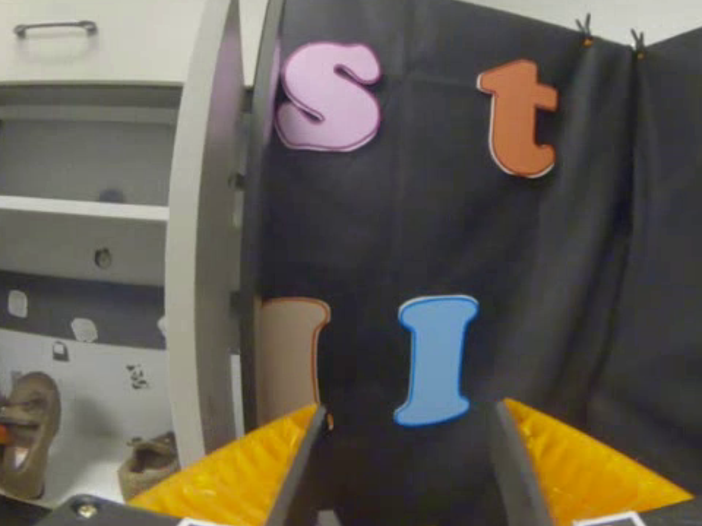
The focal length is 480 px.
distance camera point column 506, row 100
A rough figure will do.
32 inches.

Of point column 204, row 441 and point column 426, row 472, which has the smaller depth?
Point column 204, row 441.

distance from camera to point column 484, row 276? A rough figure will do.
33 inches.

Length of the straight line joining point column 103, row 180 and point column 506, row 100? A rough figure will do.
30 inches.

Need to know if point column 645, row 40 is further from the camera than point column 182, row 126. (yes/no)
Yes.

What's the depth to point column 103, row 180? A rough figure will do.
27 inches.

